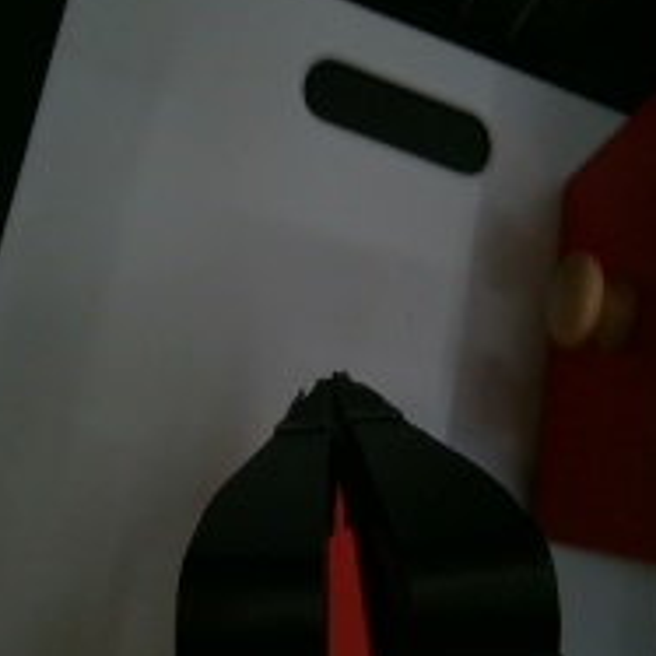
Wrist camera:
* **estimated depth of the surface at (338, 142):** 23.5 cm.
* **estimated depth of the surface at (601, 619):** 22.4 cm.
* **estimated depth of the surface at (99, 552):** 19.2 cm.
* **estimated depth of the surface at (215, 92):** 22.8 cm.
